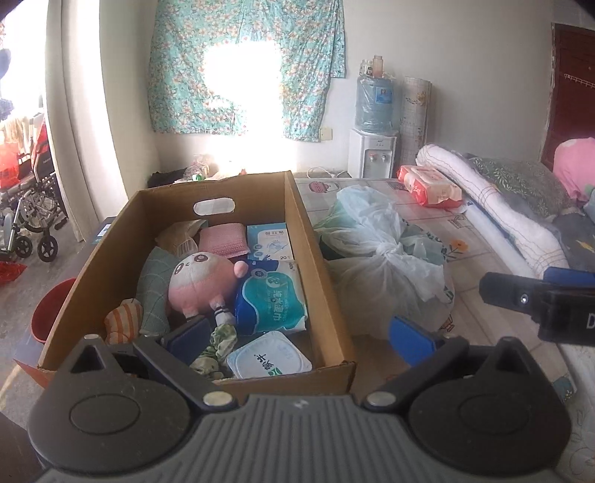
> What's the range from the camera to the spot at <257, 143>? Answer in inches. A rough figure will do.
It's 73 in away.
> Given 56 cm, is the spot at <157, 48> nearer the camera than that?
no
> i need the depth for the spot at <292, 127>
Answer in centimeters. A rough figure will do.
Somewhere near 180 cm.
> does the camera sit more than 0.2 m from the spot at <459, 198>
yes
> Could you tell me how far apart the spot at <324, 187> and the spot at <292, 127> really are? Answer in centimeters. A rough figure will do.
About 131 cm apart.
